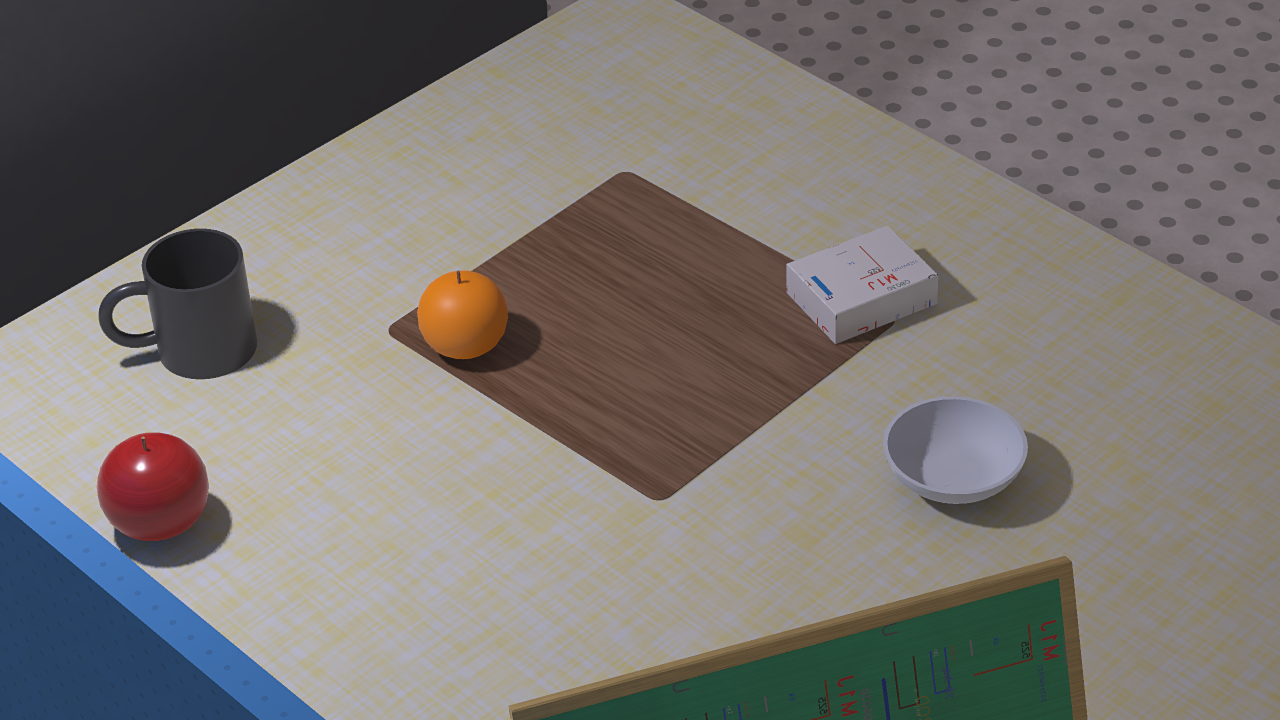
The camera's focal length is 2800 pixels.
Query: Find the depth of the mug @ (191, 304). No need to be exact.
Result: 2.0 m
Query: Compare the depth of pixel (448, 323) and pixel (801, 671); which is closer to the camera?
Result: pixel (801, 671)
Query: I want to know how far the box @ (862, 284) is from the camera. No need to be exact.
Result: 2.0 m
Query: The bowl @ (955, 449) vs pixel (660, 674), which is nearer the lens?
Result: pixel (660, 674)
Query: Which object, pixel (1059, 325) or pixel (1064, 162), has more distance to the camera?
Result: pixel (1064, 162)
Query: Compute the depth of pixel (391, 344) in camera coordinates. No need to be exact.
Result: 2.0 m
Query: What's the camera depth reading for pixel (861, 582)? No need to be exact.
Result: 1.8 m
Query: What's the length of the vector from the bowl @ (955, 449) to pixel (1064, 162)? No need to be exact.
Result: 1.4 m
